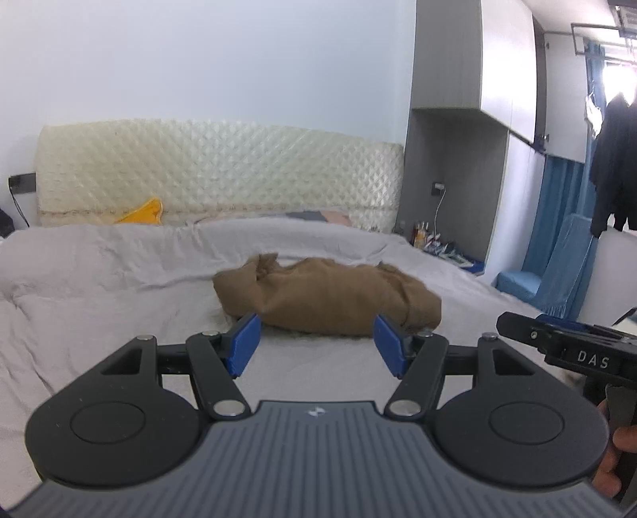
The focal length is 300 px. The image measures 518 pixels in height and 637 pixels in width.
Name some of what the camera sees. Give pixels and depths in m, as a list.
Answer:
- cream quilted headboard [219, 171]: 1.173 m
- brown garment [331, 297]: 0.660 m
- pale wall [199, 60]: 1.043 m
- tall grey wardrobe [458, 120]: 1.523 m
- wide bed [100, 279]: 0.687 m
- yellow cloth [143, 213]: 0.995 m

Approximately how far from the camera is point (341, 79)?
4.585ft

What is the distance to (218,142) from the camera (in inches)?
44.86

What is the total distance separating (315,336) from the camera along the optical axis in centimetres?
67.9

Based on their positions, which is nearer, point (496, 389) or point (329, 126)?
point (496, 389)

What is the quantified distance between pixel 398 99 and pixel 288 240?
47.37 inches

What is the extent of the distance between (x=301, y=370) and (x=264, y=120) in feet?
3.715

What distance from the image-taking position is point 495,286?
1.738 meters

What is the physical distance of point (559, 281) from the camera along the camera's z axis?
4.462 feet

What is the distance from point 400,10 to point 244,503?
2.160 m

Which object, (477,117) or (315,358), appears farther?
(477,117)

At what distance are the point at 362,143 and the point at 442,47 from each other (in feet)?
2.539

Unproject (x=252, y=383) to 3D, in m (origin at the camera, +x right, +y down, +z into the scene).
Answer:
(-0.125, 0.240, 0.506)

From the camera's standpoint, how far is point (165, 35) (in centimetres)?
92.0

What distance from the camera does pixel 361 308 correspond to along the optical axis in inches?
26.21

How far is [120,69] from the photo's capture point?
88.1cm

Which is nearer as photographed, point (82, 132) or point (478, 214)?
point (82, 132)

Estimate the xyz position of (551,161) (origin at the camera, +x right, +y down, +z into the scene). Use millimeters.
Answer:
(1844, -726, 1768)
